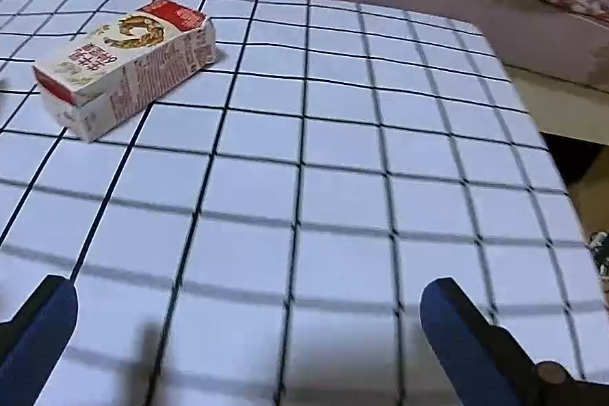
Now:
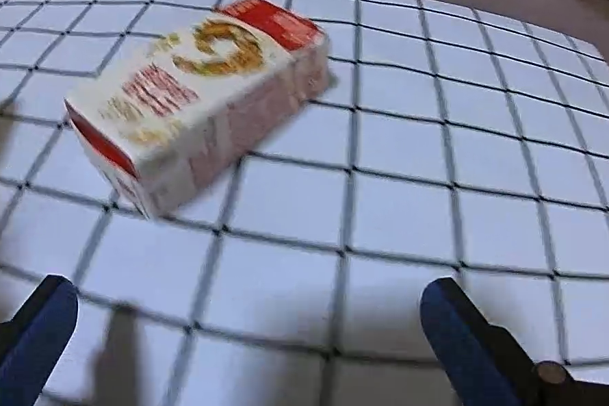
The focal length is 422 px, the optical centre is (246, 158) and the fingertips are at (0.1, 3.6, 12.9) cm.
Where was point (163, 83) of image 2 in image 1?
[96, 53]
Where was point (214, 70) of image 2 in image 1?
[130, 44]
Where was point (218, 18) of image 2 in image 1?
[138, 14]
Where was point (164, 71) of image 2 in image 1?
[97, 46]
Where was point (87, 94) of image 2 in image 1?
[46, 61]
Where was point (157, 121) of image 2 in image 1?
[89, 72]
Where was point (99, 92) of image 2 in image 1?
[54, 60]
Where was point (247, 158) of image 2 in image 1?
[154, 105]
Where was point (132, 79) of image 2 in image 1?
[76, 52]
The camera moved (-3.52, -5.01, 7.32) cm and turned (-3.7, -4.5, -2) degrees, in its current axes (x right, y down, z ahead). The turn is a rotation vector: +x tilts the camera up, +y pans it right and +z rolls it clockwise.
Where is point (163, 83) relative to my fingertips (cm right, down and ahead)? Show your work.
Same point in image 1: (96, 53)
Lens distortion: too large to triangulate
Estimated depth: about 15.5 cm
Right of the camera = (x - centre x) * depth / focal length = (163 - 246) * 15.5 / 422 = -3.0 cm
Down from the camera = (y - centre y) * depth / focal length = (83 - 158) * 15.5 / 422 = -2.8 cm
From the fingertips = (right, down, depth) - fingertips = (-3.0, -2.8, 15.5) - (0.1, 3.6, 12.9) = (-3.1, -6.4, 2.6) cm
If I closed now, would that point be between the fingertips? no
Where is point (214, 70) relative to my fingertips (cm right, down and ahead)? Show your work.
Same point in image 1: (130, 44)
Lens distortion: too large to triangulate
Estimated depth: about 16.2 cm
Right of the camera = (x - centre x) * depth / focal length = (214 - 246) * 16.2 / 422 = -1.2 cm
Down from the camera = (y - centre y) * depth / focal length = (70 - 158) * 16.2 / 422 = -3.4 cm
From the fingertips = (right, down, depth) - fingertips = (-1.2, -3.4, 16.2) - (0.1, 3.6, 12.9) = (-1.3, -7.0, 3.3) cm
If I closed now, would that point be between the fingertips? no
